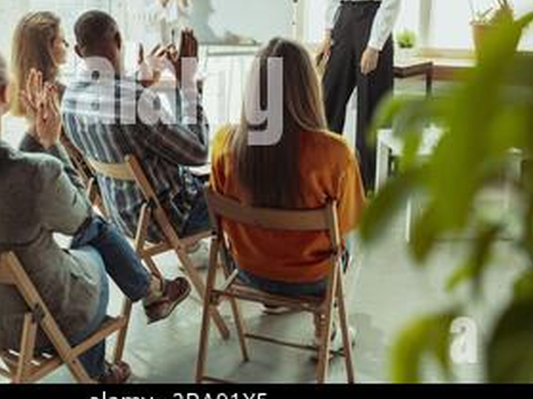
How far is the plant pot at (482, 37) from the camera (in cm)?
456.6
